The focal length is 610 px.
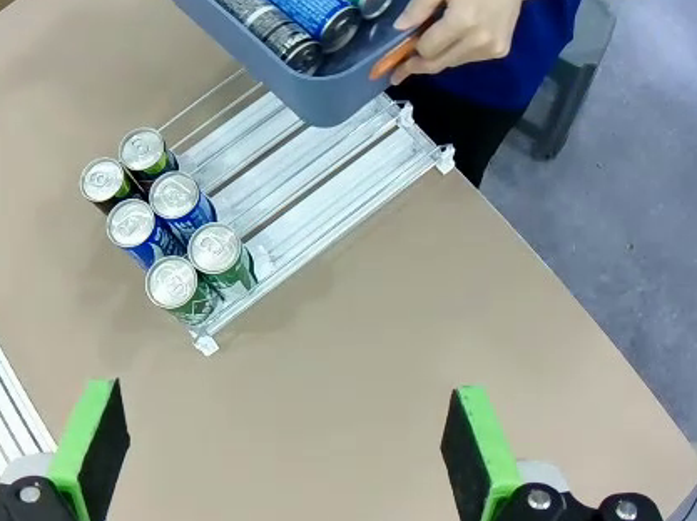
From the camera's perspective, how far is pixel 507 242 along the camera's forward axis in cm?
71.3

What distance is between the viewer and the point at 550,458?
2.123 ft

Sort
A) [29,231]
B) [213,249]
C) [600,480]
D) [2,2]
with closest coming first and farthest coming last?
[213,249]
[600,480]
[29,231]
[2,2]

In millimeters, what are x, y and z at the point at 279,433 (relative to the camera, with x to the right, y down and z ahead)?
(-74, 195, 655)

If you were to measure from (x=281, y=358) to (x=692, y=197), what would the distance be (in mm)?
1564

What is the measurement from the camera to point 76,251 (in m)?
0.71

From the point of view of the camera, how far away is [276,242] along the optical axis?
0.71m

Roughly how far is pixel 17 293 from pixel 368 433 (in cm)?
47.6

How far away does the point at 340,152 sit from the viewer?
740 millimetres

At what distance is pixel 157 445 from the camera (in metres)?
0.65

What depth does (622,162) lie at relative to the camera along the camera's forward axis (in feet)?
5.60

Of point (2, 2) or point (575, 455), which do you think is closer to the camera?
point (575, 455)

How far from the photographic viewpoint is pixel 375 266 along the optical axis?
70.5 centimetres

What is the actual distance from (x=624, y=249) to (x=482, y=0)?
1.37 metres

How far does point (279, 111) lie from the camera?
755mm

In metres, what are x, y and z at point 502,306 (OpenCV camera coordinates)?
(0.182, 0.055, 0.693)

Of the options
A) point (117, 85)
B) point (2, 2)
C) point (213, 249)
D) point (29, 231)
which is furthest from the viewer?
point (2, 2)

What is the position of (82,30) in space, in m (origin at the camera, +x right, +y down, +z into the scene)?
(-0.399, -0.350, 0.804)

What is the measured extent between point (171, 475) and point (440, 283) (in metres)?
0.38

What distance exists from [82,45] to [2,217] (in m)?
0.29

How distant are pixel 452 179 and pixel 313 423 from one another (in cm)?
33.6

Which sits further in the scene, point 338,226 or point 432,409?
point 338,226

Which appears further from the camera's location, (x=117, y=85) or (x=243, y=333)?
(x=117, y=85)
